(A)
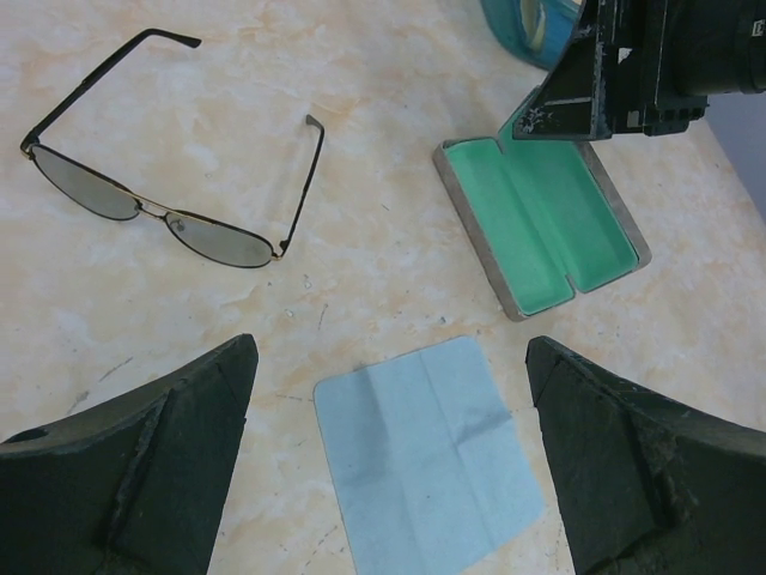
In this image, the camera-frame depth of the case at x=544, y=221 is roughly 0.377 m.
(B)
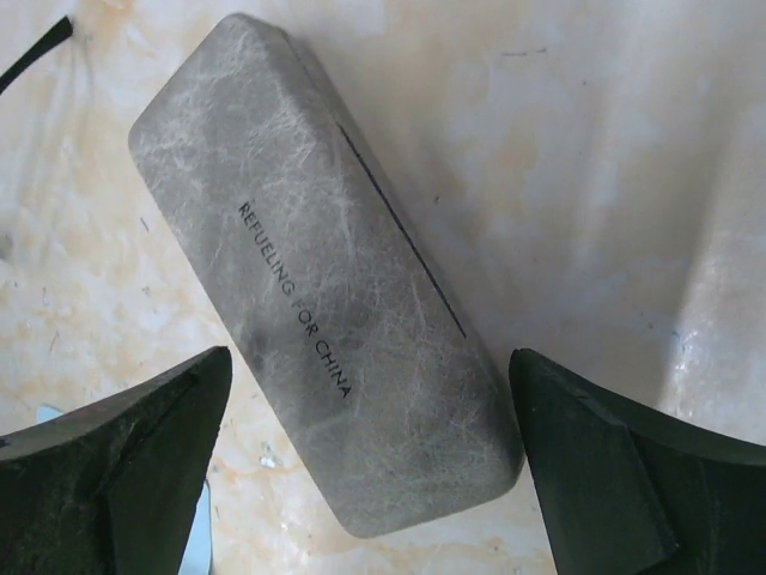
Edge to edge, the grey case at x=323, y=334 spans 0.070 m.
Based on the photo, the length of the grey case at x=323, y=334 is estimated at 0.157 m.
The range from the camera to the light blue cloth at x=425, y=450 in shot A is 0.302 m.
